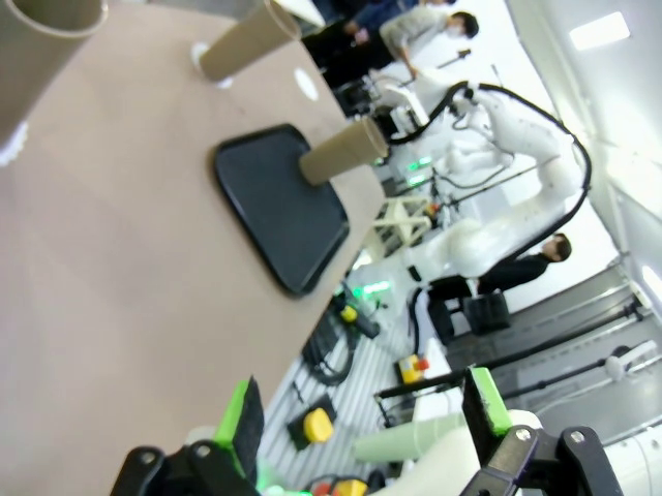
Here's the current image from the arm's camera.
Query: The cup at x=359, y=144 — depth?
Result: roughly 26.3in
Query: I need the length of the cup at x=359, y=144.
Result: roughly 6.8in
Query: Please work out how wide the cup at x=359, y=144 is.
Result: roughly 2.6in
